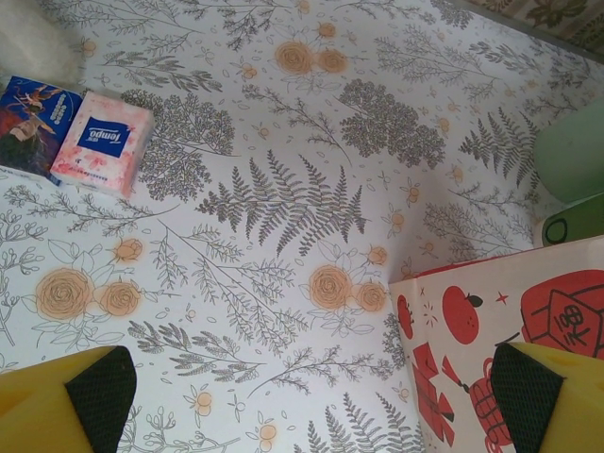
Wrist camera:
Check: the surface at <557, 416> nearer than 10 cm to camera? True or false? true
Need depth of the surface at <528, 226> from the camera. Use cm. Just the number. 40.8
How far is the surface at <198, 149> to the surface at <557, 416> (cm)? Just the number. 32.2
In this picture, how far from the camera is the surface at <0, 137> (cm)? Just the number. 27.2
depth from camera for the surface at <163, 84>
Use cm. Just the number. 34.3
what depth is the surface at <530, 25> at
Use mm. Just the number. 507
